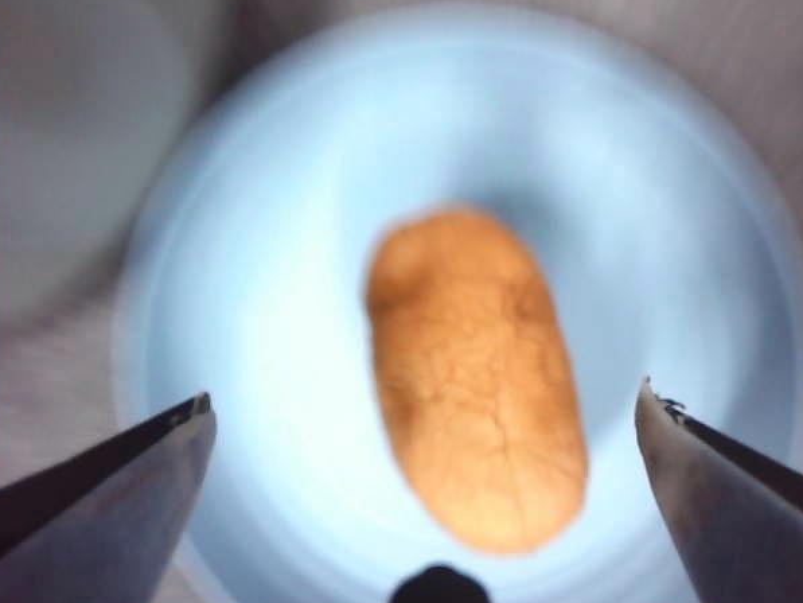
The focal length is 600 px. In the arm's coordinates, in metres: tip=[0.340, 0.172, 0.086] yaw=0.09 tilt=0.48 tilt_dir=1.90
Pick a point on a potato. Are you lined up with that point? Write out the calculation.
Potato: at (475, 370)
Going straight down, the gripper lands at: (438, 402)
Offset right in the picture ≈ 0.010 m
Offset up in the picture ≈ 0.008 m
Picture right, in the arm's axes = (cos(yaw), sin(yaw)) = (cos(0.09), sin(0.09)) = (0.996, 0.090)
Picture up, in the arm's axes = (-sin(yaw), cos(yaw)) = (-0.090, 0.996)
Move = offset right × picture right + offset up × picture up = 0.010 × (0.996, 0.090) + 0.008 × (-0.090, 0.996) = (0.009, 0.009) m
Goal = tip + move = (0.340, 0.172) + (0.009, 0.009) = (0.349, 0.181) m
Distance to move = √(0.009² + 0.009²) = 0.013 m
Lined up (within 0.02 m)? 0.013 < 0.02, so yes
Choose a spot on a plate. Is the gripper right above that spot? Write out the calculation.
Plate: at (260, 280)
Going straight down, the gripper lands at: (438, 402)
Offset right in the picture ≈ -0.067 m
Offset up in the picture ≈ 0.036 m
Picture right, in the arm's axes = (cos(yaw), sin(yaw)) = (cos(0.09), sin(0.09)) = (0.996, 0.090)
Picture up, in the arm's axes = (-sin(yaw), cos(yaw)) = (-0.090, 0.996)
Move = offset right × picture right + offset up × picture up = -0.067 × (0.996, 0.090) + 0.036 × (-0.090, 0.996) = (-0.070, 0.030) m
Goal = tip + move = (0.340, 0.172) + (-0.070, 0.030) = (0.270, 0.202) m
Distance to move = √((-0.070)² + 0.030²) = 0.076 m
Lined up (within 0.02 m)? 0.076 ≥ 0.02, so no
